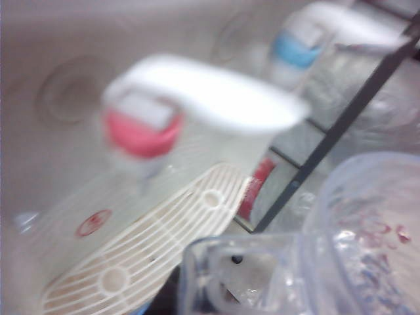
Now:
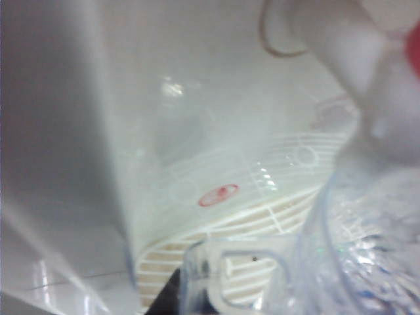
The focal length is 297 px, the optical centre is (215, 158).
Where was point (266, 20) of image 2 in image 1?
[45, 111]
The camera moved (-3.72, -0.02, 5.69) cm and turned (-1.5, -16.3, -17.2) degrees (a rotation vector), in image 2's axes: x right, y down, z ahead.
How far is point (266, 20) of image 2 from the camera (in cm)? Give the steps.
In image 1: (45, 111)
Lens distortion: small
Without the rotation = (45, 111) rotated by (1.5, 16.3, 17.2) degrees = (162, 76)
Shift in x = 162 − 266 = -104 px
Pixels from centre = 162 − 215 = -53 px
Depth = (focal length × move right − pixels from centre × move ahead) / shift = (297 × (-3.72) − (-53) × 5.69) / (-104) = (-1104.84 − (-301.57)) / (-104) = -803.27 / (-104) = 7.7 cm
